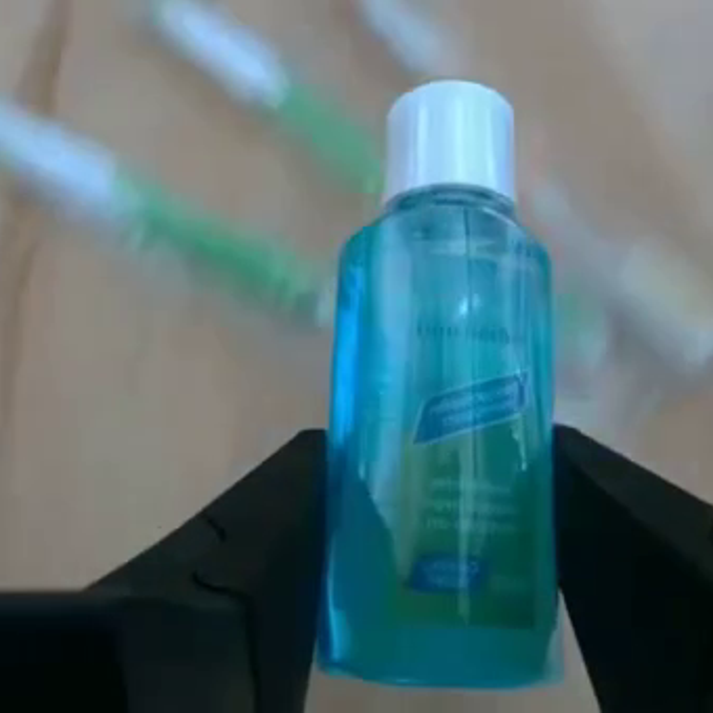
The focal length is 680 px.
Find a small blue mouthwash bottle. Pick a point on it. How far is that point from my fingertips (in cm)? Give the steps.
Where the fingertips would meet: pixel (431, 454), depth ≈ 10.9 cm
Small blue mouthwash bottle: pixel (441, 445), depth ≈ 9.0 cm
Forward = object depth − fingertip depth = 9.0 − 10.9 = -1.9 cm
Right of the fingertips ≈ -0.1 cm
Down from the fingertips ≈ -0.4 cm
Straight-line distance = √(forward² + right² + down²) = √((-1.9)² + (-0.1)² + (-0.4)²) = 1.9 cm
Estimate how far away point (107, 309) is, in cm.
16.5
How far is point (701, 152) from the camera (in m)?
0.23
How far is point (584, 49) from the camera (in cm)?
25.0
